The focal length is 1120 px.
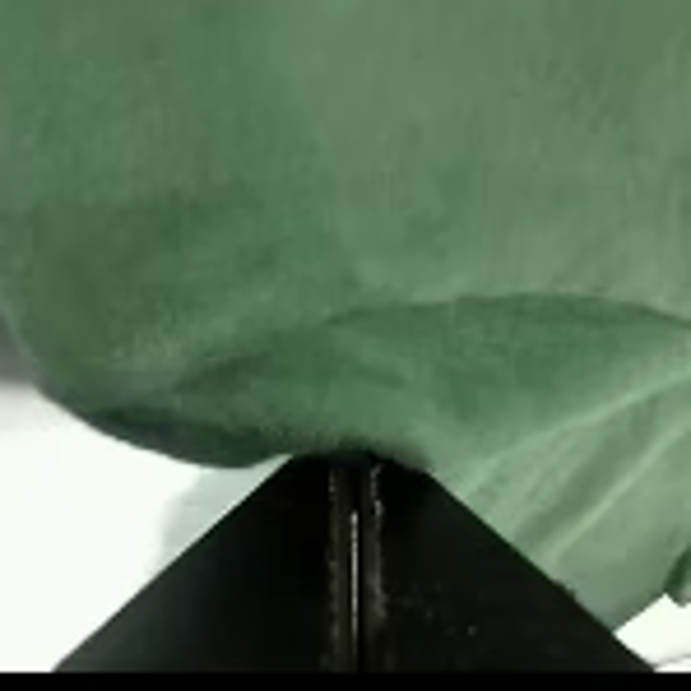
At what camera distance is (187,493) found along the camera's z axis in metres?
0.182

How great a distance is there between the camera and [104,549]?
183 mm

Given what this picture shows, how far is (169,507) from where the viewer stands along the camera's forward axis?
0.182 m

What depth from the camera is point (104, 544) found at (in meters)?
0.182

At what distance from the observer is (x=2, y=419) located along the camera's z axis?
0.149 metres

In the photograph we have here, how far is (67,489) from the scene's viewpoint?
16.7 cm

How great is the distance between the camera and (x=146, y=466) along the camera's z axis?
0.171 metres

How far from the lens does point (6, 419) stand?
0.491ft

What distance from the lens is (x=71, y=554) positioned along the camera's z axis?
18.0 centimetres
